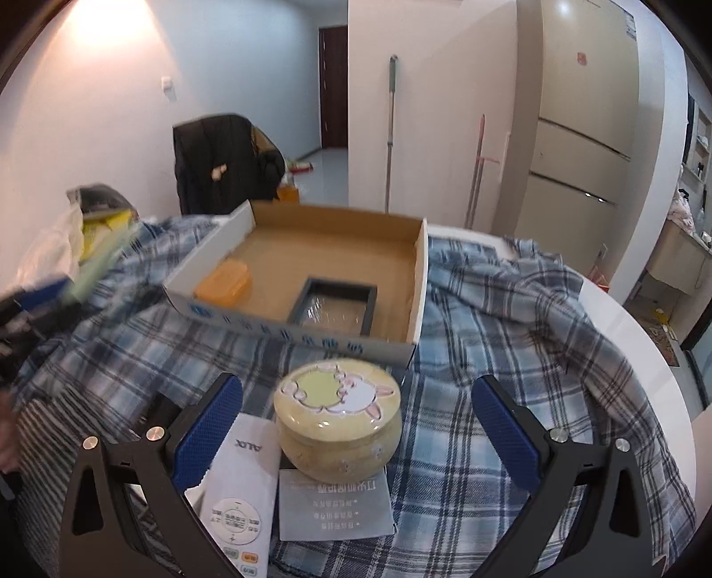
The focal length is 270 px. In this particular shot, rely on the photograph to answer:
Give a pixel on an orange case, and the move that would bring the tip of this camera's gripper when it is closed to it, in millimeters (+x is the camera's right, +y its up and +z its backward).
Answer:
[224, 280], offset (-135, 53, -130)

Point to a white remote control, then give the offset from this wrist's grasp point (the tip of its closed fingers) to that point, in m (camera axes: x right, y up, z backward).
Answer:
[240,494], offset (-0.065, -0.073, 0.017)

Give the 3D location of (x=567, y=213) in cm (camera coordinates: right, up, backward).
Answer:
(95.9, 37.7, -91.2)

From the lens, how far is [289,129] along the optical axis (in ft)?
9.604

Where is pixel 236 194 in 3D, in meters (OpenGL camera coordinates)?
(-0.627, 0.545, -1.281)

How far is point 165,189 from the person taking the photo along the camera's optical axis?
59.36 inches

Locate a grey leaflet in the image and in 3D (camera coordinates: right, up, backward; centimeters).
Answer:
(335, 507), at (-1.0, -11.7, -11.8)

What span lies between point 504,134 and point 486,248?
1331mm

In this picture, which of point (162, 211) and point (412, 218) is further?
point (162, 211)

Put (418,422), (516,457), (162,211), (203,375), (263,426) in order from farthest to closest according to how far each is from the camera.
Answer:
(162,211), (203,375), (418,422), (263,426), (516,457)

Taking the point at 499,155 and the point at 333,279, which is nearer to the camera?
the point at 333,279

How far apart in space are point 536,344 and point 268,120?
322.3 cm

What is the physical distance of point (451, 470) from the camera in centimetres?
14.8

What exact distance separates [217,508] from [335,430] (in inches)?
3.41

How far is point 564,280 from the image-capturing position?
254 millimetres

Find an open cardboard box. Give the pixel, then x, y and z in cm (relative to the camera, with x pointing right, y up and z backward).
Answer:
(421, 285), at (5.7, 1.0, -22.8)

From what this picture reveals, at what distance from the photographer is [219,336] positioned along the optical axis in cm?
23.3

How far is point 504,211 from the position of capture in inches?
49.83

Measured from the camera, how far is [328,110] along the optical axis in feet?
11.571

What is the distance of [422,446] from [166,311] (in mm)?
278

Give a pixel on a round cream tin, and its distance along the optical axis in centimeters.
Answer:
(337, 423), 11.9 centimeters

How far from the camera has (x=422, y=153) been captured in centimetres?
138.7
